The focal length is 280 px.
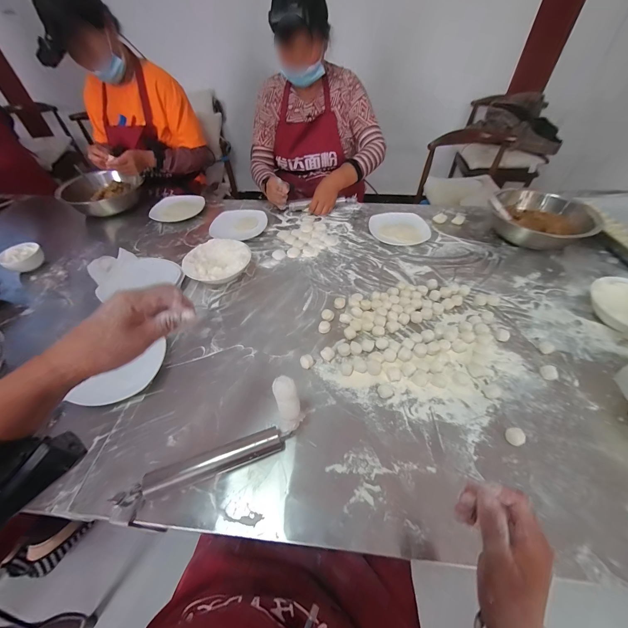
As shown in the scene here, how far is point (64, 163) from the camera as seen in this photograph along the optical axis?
165.9cm

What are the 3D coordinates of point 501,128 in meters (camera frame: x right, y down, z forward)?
(0.992, -0.985, 1.499)

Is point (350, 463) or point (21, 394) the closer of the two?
point (21, 394)

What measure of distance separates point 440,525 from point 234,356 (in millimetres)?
446

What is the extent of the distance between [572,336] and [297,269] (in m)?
0.65

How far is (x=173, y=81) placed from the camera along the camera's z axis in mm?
959

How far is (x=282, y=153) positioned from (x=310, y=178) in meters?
0.13

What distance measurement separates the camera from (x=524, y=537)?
0.797 feet

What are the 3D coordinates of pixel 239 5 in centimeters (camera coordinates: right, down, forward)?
(-41.3, -170.2, 155.9)

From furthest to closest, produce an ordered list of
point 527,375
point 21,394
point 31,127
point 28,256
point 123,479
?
point 31,127 → point 28,256 → point 527,375 → point 123,479 → point 21,394

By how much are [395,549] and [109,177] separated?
4.395 ft

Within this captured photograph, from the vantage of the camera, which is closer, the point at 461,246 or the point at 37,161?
the point at 461,246

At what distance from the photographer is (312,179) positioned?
1.09 meters

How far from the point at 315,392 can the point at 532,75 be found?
210.8cm

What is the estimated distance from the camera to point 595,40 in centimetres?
138.7

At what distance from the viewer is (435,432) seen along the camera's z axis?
485 millimetres

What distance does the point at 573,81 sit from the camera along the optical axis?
1505mm

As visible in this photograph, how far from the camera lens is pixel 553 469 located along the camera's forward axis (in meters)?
0.44

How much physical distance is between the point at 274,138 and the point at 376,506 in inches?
45.55

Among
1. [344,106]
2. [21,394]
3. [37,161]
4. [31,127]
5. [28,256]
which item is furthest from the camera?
[31,127]

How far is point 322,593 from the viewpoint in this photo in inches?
16.45

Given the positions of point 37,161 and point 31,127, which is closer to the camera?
point 37,161

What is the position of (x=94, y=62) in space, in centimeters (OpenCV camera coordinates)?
(-68.3, -78.2, 87.8)
